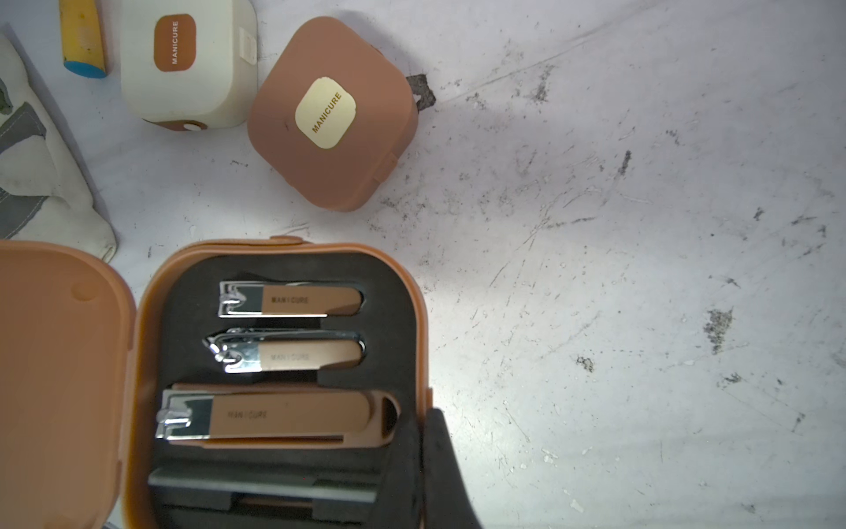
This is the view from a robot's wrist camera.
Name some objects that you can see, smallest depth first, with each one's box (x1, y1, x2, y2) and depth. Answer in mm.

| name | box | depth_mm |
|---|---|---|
| metal nail file | [148, 462, 377, 503] | 94 |
| metal nail file | [204, 328, 363, 373] | 96 |
| metal nail file | [218, 281, 363, 318] | 97 |
| brown manicure case | [248, 17, 418, 211] | 210 |
| yellow blue marker | [59, 0, 107, 78] | 258 |

